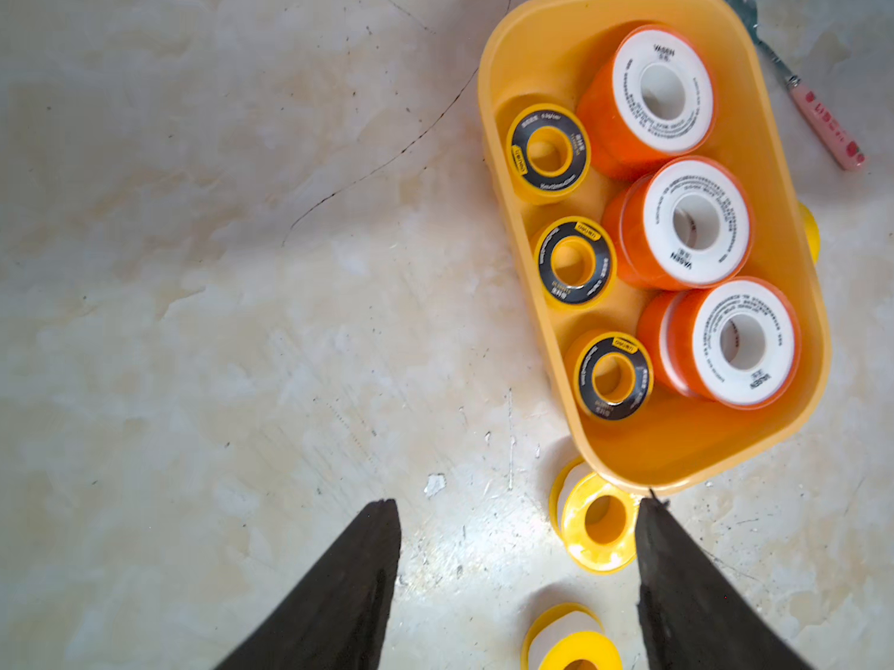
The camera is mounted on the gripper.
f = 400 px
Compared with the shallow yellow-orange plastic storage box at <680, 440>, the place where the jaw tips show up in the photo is lower.
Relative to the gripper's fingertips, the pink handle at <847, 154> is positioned 254 mm to the right, 45 mm up and 250 mm forward.
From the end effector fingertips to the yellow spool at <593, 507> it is 176 mm.
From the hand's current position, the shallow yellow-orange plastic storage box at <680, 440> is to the right.
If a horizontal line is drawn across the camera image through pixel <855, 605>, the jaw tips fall above it.
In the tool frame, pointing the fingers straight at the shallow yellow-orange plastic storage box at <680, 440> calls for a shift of 101 mm to the right and 86 mm down.
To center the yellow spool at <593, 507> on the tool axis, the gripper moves 53 mm to the right and 131 mm down.
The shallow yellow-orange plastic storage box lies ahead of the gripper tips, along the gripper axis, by 112 mm.
